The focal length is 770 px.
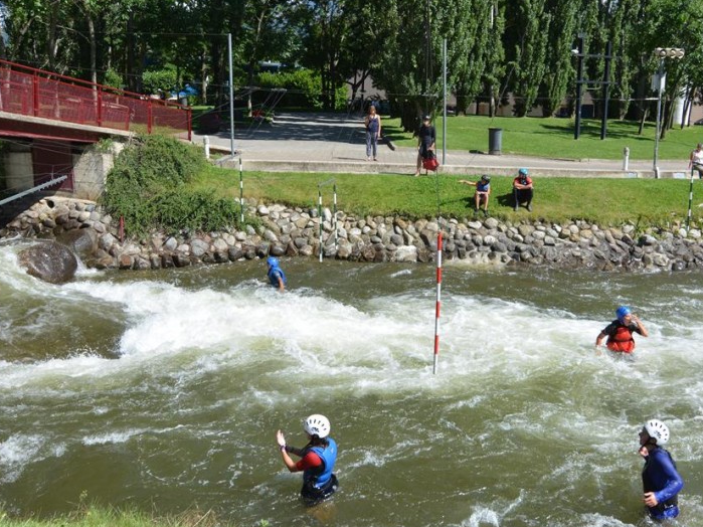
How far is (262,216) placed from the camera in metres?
24.1

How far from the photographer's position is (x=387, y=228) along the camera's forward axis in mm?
23612

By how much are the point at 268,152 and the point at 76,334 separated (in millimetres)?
15229

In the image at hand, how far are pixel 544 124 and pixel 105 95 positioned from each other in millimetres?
31717

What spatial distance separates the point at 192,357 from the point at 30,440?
3.71 meters

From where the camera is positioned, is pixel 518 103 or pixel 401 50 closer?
pixel 401 50

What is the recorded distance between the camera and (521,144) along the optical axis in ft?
117

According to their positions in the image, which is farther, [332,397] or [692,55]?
[692,55]

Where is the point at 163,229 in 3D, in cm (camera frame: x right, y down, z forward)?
(-553, -100, 2317)

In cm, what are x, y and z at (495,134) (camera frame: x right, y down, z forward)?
(593, -533, 3142)

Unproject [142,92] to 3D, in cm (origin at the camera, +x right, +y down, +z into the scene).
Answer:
(-1038, -855, 3914)

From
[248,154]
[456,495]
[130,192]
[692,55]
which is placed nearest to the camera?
[456,495]

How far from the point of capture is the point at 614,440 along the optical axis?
11.4 m

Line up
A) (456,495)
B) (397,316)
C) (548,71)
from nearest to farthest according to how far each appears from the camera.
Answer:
(456,495) < (397,316) < (548,71)

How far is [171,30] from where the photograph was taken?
123 ft

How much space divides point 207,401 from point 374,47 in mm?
27826

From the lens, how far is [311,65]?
55007 mm

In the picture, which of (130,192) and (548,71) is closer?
(130,192)

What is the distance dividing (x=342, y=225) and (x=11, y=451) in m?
13.8

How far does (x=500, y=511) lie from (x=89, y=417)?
6582 millimetres

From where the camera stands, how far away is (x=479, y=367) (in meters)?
14.1

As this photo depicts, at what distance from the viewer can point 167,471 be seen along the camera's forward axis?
35.5 feet

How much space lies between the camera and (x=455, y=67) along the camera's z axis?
30.8 meters
